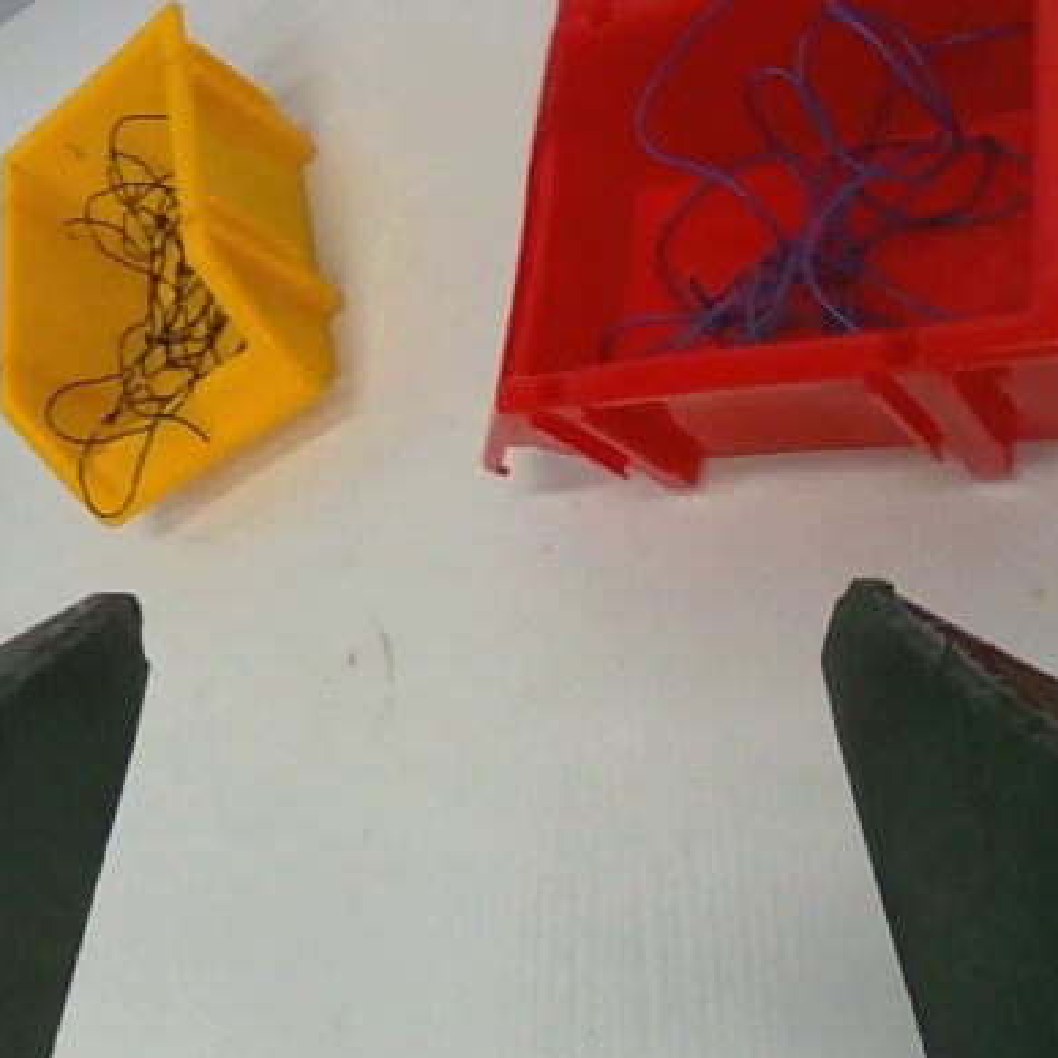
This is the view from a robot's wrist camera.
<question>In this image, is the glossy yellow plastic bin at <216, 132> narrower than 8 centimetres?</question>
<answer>No.</answer>
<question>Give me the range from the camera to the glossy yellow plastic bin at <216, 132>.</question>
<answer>48.7 centimetres.</answer>
